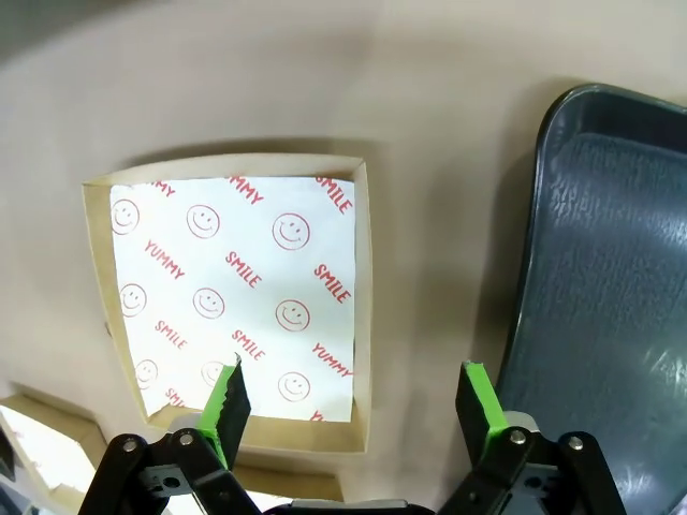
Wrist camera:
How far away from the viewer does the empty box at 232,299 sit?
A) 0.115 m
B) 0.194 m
B
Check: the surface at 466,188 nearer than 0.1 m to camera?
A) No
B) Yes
A
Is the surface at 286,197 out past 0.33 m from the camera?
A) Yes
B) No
B
